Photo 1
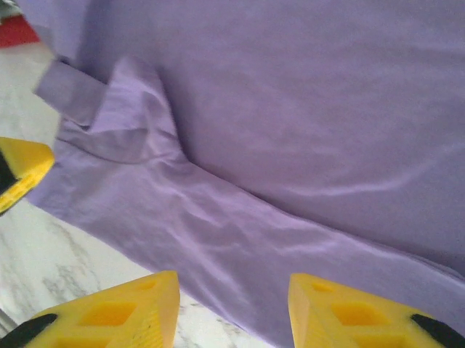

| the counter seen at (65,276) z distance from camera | 36.3 centimeters |
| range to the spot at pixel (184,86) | 23.0 centimeters |
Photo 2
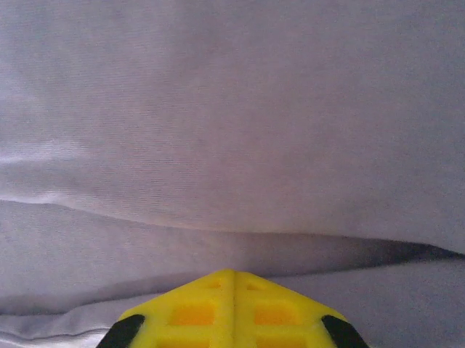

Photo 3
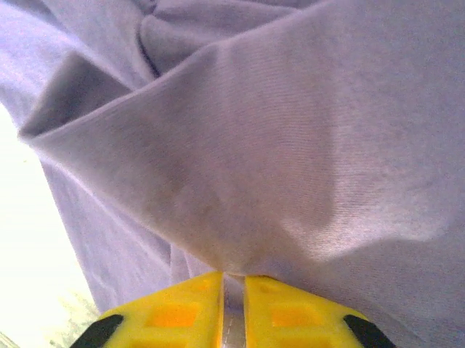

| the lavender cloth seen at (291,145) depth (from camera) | 7.8 centimeters |
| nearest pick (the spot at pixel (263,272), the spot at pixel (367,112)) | the spot at pixel (367,112) |
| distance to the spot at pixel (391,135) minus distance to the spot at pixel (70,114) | -4.6 centimeters |
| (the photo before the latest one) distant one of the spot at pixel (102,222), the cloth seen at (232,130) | the spot at pixel (102,222) |
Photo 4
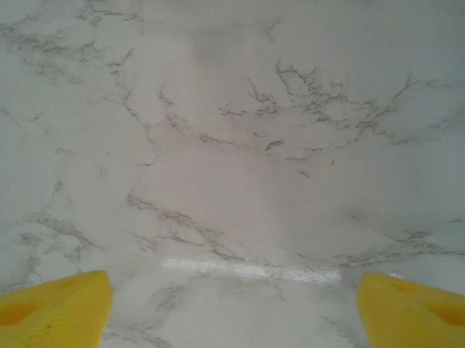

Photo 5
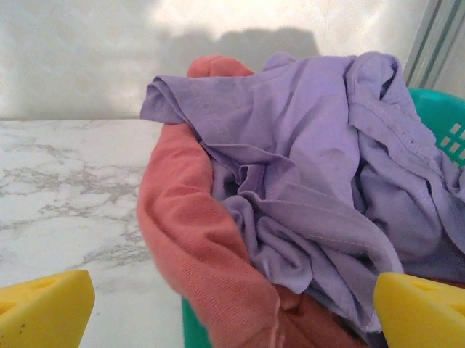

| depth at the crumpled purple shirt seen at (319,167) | 18.3 centimeters |
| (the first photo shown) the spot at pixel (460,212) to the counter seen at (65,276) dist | 41.1 centimeters |
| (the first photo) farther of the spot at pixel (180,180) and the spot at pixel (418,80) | the spot at pixel (180,180) |
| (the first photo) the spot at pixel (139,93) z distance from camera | 22.7 centimeters |
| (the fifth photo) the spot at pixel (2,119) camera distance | 44.6 centimeters |
